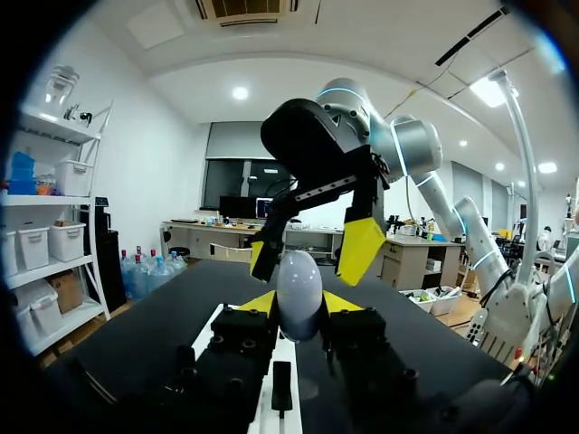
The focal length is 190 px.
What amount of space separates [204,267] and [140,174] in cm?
195.0

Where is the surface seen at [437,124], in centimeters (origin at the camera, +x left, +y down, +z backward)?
(-201.7, -140.0, -194.9)

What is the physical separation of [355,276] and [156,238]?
2733 millimetres

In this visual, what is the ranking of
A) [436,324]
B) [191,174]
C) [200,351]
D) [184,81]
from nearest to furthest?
1. [200,351]
2. [436,324]
3. [184,81]
4. [191,174]

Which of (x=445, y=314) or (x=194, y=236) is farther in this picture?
(x=194, y=236)

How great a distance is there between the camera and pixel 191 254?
8.771ft

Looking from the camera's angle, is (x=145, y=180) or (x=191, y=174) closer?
(x=145, y=180)

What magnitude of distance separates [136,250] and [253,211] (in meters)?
1.700

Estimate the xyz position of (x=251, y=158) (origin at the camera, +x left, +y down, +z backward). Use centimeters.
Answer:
(74.9, -100.4, -290.7)

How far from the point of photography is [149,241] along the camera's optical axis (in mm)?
1886

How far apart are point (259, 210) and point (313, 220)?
81.5 cm

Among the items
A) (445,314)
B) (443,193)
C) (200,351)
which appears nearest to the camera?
(200,351)

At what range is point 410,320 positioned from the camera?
32.3 centimetres

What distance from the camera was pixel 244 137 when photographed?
2.884 metres

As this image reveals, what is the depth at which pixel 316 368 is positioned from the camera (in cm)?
21.1

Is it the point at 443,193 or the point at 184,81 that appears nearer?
the point at 443,193

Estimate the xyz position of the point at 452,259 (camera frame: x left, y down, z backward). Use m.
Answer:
(-1.825, 0.464, -1.670)

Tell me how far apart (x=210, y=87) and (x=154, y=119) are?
82.5 centimetres

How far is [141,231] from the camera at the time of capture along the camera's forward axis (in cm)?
172.2

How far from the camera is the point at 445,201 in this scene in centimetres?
55.0

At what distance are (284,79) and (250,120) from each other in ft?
4.157

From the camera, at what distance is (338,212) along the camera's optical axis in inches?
113.19

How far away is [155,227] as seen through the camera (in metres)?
1.998
